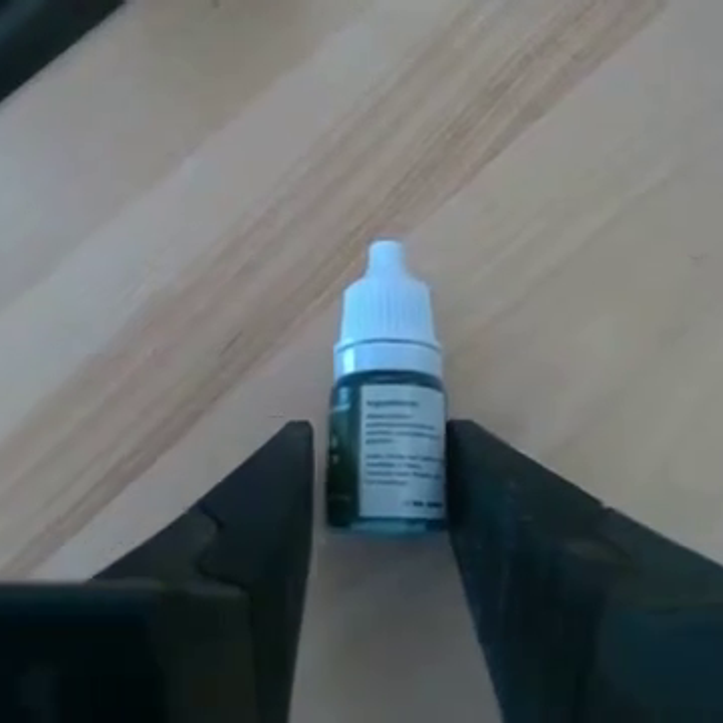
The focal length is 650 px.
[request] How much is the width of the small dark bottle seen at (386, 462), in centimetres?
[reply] 1.6 centimetres
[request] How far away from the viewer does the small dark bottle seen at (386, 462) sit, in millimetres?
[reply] 93 millimetres
